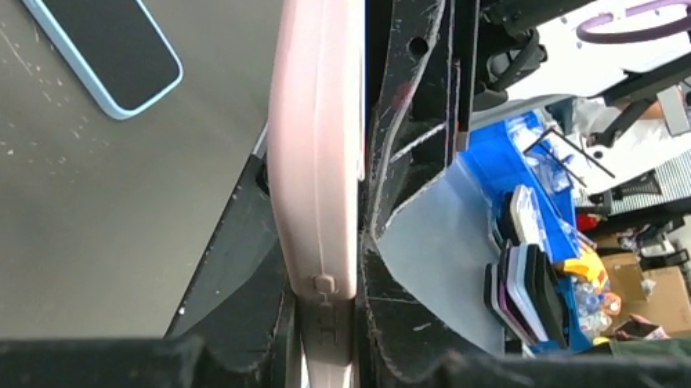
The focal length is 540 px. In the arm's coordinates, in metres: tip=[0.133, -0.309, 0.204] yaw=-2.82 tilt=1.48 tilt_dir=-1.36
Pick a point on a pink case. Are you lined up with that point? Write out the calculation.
Pink case: pixel (314, 115)
Where the gripper would land if it went straight down: (8, 352)
Gap right in the image ≈ -0.062 m, ignoring height (the point only appears right of the landing spot because of the viewpoint)
Gap up in the image ≈ -0.016 m, ignoring height (the point only appears above the landing spot because of the viewpoint)
Image right, in the arm's axes = (cos(yaw), sin(yaw)) = (cos(-2.82), sin(-2.82)) = (-0.949, -0.316)
Image up, in the arm's axes = (-sin(yaw), cos(yaw)) = (0.316, -0.949)
Move = gap right × image right + gap up × image up = -0.062 × (-0.949, -0.316) + (-0.016) × (0.316, -0.949) = (0.054, 0.035) m
Goal = tip + move = (0.133, -0.309) + (0.054, 0.035) = (0.187, -0.274) m
Distance to move = √(0.054² + 0.035²) = 0.064 m
Lined up (within 0.02 m)? 0.064 ≥ 0.02, so no
